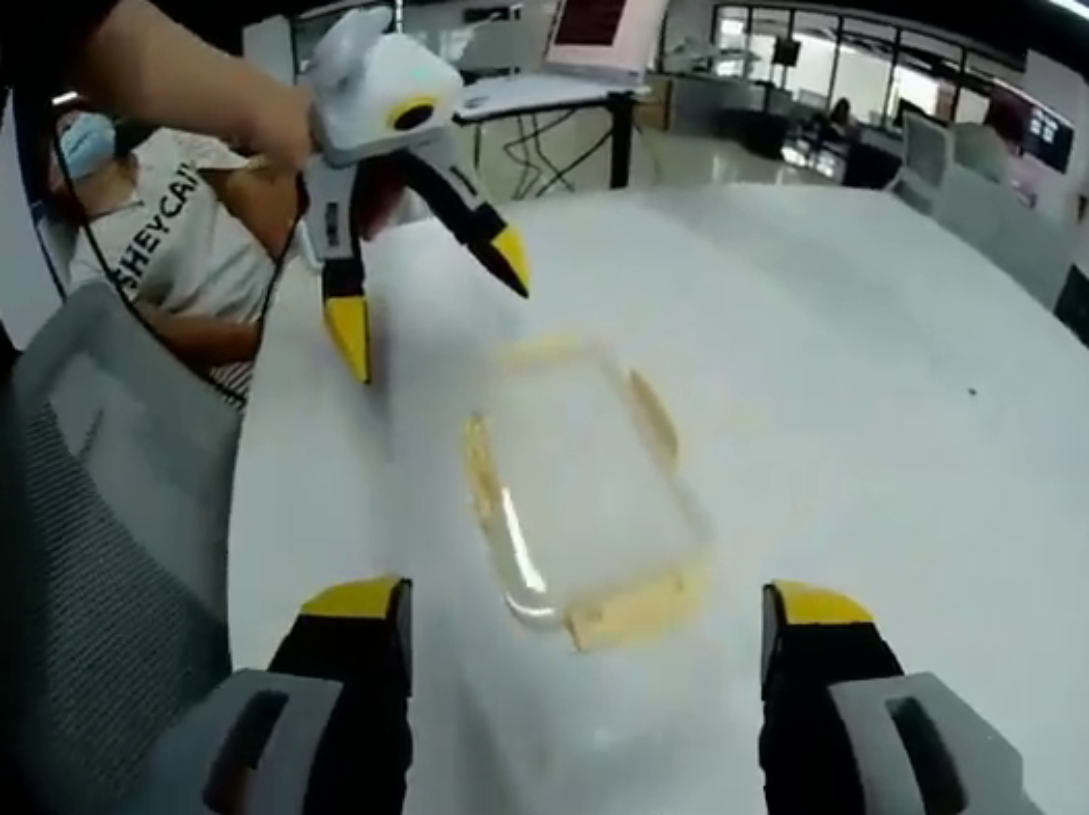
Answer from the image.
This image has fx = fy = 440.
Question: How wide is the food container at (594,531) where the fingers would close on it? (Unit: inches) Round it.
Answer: approximately 4 in

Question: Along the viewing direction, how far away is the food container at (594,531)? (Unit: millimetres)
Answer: approximately 212 mm

